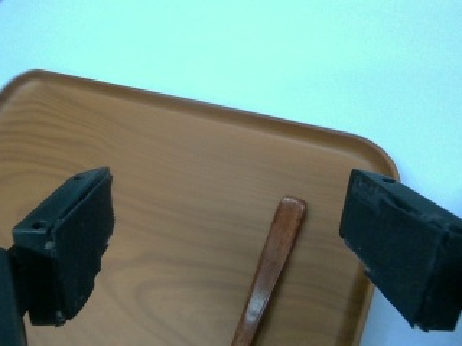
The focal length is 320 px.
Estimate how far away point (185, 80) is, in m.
0.288
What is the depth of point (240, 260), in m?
0.190
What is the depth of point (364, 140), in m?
0.195
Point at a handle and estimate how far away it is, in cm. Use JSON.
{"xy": [269, 271], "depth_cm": 18.1}
